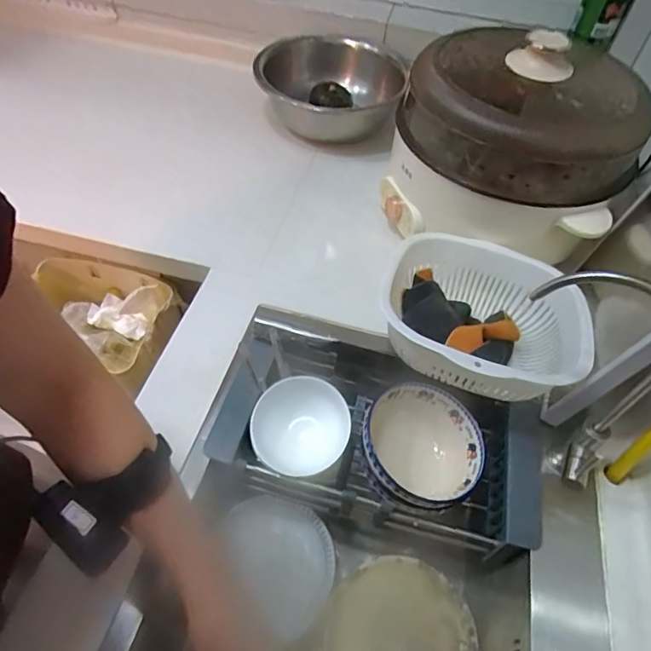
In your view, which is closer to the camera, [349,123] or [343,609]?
[343,609]

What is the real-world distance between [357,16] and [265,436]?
0.859m

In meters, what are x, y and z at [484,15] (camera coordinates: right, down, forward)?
(0.302, -0.588, 0.919)

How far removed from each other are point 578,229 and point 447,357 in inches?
11.41

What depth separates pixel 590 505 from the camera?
55.6 cm

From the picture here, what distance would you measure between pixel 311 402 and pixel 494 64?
493 mm

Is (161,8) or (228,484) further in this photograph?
(161,8)

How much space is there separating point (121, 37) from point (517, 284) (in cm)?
101.2

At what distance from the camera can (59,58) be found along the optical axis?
111.8 cm

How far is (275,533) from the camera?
0.640 meters

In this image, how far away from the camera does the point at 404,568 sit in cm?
61.3

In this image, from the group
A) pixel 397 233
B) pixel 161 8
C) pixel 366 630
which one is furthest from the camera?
pixel 161 8

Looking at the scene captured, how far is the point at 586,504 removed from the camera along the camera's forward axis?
55.9 centimetres

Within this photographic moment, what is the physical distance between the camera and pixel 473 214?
66.6 centimetres

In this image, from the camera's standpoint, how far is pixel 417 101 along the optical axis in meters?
0.644

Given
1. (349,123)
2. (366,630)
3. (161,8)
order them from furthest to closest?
(161,8)
(349,123)
(366,630)

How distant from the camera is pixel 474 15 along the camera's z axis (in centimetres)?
93.5

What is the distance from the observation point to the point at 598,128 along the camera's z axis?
607 millimetres

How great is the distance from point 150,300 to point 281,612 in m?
0.491

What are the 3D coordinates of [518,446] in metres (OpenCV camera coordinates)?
(0.231, 0.144, 0.579)

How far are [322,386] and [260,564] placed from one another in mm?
253

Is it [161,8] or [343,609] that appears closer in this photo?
[343,609]

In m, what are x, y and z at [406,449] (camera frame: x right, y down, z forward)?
(0.100, 0.153, 0.597)
